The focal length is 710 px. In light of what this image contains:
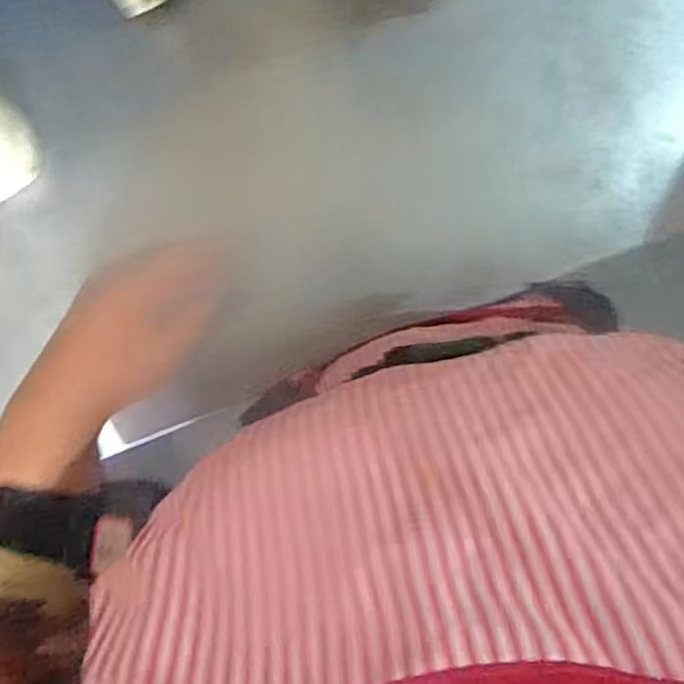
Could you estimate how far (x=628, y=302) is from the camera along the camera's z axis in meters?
0.522

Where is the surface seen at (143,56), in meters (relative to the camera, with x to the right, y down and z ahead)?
(-0.151, -0.215, 0.514)

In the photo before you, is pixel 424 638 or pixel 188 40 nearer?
pixel 424 638

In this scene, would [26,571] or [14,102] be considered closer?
[26,571]

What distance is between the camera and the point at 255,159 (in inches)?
21.73

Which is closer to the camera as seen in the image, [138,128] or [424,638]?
[424,638]

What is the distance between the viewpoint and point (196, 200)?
552 mm

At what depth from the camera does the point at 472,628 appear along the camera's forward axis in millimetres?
278

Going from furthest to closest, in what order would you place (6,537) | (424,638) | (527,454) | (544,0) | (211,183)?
1. (211,183)
2. (544,0)
3. (6,537)
4. (527,454)
5. (424,638)

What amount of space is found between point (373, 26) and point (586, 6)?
0.143 meters

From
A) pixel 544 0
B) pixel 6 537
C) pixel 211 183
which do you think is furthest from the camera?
pixel 211 183

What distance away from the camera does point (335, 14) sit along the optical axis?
1.693 ft

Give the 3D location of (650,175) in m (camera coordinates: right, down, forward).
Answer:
(0.208, -0.117, 0.512)

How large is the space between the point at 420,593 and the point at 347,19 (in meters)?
0.406

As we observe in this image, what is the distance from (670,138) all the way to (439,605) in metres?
0.373

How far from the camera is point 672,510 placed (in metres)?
0.283

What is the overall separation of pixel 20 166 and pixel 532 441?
39.6cm

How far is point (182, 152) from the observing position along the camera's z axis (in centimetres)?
54.3

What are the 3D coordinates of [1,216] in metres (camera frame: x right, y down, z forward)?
(-0.257, -0.095, 0.508)

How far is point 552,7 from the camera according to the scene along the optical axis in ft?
1.603

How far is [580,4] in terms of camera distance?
1.601 ft

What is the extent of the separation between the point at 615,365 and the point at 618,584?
8.4 cm

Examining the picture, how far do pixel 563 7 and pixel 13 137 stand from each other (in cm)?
38.8
